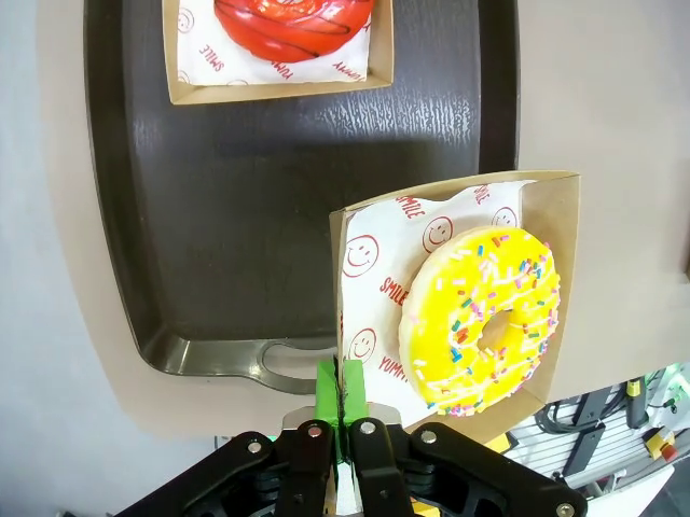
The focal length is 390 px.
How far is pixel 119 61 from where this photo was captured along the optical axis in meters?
0.215

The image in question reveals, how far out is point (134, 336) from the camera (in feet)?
0.900

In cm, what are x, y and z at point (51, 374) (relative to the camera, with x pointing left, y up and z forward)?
(132.3, -50.1, 136.2)

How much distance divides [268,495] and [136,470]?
2139 millimetres

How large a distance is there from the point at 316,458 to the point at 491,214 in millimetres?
130

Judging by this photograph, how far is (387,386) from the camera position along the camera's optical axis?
0.167 metres

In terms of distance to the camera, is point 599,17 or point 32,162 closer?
point 599,17

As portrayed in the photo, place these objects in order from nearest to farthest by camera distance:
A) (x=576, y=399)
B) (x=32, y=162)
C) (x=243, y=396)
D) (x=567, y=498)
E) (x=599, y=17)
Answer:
(x=567, y=498)
(x=599, y=17)
(x=243, y=396)
(x=576, y=399)
(x=32, y=162)

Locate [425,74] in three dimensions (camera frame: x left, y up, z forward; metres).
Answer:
(-0.055, 0.127, 0.238)

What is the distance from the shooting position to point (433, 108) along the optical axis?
247mm

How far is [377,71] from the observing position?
219mm

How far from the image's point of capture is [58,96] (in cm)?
22.0

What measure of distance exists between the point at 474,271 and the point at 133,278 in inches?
9.61

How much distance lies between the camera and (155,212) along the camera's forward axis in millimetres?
263

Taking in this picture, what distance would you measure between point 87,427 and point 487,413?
1.993 meters

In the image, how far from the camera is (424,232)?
150 millimetres

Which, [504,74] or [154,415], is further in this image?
[154,415]

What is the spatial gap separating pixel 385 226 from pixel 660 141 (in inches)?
12.75

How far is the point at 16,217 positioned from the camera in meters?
1.075

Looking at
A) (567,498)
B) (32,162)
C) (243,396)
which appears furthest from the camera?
(32,162)

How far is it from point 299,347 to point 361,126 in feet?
0.587

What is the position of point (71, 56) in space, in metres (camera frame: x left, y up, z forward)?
(0.203, 0.155, 0.210)
